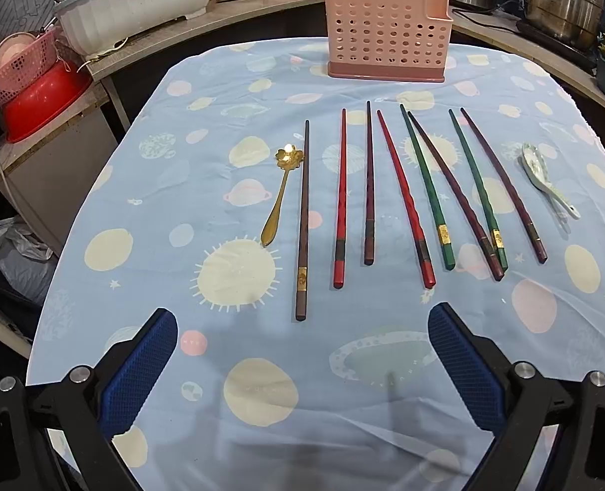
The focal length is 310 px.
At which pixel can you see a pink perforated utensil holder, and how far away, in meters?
(387,37), 0.344 meters

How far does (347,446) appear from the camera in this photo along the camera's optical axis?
158 millimetres

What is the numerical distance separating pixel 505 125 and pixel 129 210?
1.542 feet

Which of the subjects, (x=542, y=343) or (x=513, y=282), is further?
(x=513, y=282)

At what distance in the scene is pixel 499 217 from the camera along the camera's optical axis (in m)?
0.245

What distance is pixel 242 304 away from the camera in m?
0.219

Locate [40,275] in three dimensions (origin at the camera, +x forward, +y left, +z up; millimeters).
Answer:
(593, 695, -99)

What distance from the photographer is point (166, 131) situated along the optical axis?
0.361 metres

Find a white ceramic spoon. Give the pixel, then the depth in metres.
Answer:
(549,186), 0.246 metres

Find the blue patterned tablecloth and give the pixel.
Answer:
[250, 393]

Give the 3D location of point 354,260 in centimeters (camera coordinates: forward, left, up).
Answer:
(23.6, -4.0, -1.2)

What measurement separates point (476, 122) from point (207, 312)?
375mm

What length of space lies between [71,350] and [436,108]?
19.02 inches

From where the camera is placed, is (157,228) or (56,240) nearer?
(157,228)

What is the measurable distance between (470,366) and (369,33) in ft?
1.394

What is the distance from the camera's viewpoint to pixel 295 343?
0.201 metres

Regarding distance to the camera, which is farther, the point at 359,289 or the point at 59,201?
the point at 59,201

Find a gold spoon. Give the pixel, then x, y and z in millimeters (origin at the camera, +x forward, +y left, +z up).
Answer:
(280,198), at (277, 20, 42)

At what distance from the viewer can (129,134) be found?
1.204 feet

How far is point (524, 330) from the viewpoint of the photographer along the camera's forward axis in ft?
0.592

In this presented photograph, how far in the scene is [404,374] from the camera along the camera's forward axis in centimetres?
18.1

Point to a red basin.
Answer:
[43,99]

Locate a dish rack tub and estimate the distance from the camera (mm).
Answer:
[135, 9], 459 mm
